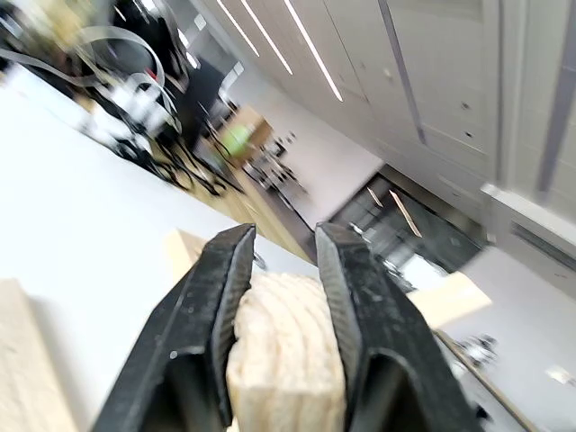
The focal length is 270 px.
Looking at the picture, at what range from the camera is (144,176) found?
0.450 metres

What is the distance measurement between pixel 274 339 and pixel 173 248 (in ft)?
1.022

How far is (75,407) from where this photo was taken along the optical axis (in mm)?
155

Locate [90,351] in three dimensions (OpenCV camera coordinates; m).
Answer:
(-0.132, 0.087, 0.184)

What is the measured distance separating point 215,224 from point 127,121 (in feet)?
0.811

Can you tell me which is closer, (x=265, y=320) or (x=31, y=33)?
(x=265, y=320)

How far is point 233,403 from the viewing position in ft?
0.200

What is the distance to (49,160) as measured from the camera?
0.984ft

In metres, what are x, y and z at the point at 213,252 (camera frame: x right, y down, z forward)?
(-0.019, 0.008, 0.072)

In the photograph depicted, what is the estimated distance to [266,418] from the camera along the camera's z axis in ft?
0.199

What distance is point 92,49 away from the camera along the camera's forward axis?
0.492 m

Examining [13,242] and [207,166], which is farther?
[207,166]

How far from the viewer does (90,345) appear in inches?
7.37

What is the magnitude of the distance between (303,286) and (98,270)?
0.782 ft

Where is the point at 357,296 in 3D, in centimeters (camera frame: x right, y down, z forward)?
(1.6, 1.6, 6.0)

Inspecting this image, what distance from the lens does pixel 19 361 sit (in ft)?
0.434

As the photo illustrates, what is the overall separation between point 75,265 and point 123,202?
14.4 cm

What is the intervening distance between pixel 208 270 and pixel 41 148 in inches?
14.24

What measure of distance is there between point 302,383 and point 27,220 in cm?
27.4

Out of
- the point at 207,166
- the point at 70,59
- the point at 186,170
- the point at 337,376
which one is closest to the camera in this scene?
the point at 337,376

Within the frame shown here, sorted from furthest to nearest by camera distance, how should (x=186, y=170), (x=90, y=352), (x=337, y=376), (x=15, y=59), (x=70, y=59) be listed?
(x=186, y=170), (x=70, y=59), (x=15, y=59), (x=90, y=352), (x=337, y=376)

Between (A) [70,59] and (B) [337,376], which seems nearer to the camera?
(B) [337,376]

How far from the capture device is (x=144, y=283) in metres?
0.271
